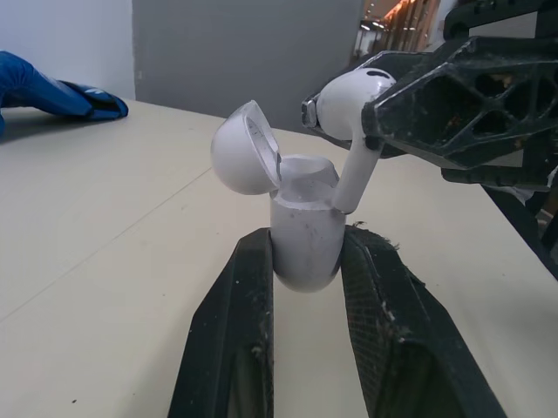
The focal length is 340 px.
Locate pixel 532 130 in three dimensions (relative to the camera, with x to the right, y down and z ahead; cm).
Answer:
(5.3, -1.7, 7.2)

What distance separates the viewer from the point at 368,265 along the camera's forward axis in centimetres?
7.1

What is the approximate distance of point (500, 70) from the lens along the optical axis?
67 mm

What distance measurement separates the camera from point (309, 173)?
83 mm

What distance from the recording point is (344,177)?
7.7 cm

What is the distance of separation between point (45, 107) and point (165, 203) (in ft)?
1.04

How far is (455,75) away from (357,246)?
40 mm

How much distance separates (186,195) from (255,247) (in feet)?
1.04

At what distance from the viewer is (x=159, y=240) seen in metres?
0.30

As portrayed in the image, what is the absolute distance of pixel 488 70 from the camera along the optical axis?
0.216 feet

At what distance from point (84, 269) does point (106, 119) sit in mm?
477

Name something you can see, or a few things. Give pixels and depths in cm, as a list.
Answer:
- lid (242,151): 7.7 cm
- earbud case (304,222): 8.1 cm

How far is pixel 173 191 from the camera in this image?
0.39 meters

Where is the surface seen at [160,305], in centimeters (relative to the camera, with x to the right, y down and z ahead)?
(-7.9, 6.4, 22.8)

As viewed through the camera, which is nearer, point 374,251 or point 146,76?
point 374,251

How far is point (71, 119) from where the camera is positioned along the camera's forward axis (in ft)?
2.02

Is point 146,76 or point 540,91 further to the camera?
point 146,76
